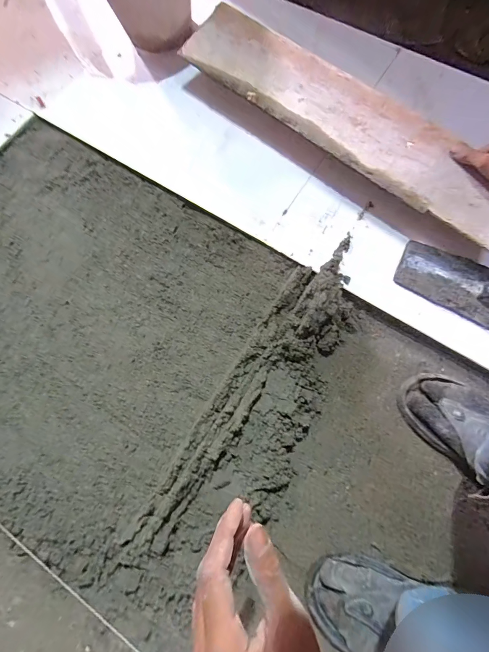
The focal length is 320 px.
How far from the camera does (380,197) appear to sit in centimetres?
55.9

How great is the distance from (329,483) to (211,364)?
26.6 cm

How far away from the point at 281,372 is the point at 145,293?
0.287 m

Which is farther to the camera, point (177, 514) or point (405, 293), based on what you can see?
point (405, 293)

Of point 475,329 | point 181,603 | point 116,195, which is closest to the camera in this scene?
point 181,603

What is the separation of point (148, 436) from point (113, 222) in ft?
1.363

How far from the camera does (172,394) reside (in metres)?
0.551

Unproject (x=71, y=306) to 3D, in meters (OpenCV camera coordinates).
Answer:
(-0.314, -0.037, 0.606)

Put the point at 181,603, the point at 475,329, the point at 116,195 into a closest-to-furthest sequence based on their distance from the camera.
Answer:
the point at 181,603
the point at 475,329
the point at 116,195

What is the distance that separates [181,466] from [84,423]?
0.604 ft

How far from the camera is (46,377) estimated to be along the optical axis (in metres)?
0.576

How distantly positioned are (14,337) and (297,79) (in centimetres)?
72.6

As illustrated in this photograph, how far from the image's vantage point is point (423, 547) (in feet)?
1.575

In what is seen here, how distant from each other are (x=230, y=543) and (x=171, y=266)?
0.477 m

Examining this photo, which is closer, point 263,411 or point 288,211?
point 263,411

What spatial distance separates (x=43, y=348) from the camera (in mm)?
589

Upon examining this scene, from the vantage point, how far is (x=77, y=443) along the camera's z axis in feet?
1.785

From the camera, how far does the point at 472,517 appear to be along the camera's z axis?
0.481 metres

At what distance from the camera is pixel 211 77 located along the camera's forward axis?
0.636 m

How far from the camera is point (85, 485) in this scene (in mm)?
529

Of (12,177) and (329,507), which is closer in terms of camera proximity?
(329,507)

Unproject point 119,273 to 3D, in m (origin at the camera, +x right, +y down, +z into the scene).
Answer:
(-0.233, -0.101, 0.616)

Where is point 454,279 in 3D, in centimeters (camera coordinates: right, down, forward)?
(37.2, -8.2, 54.4)
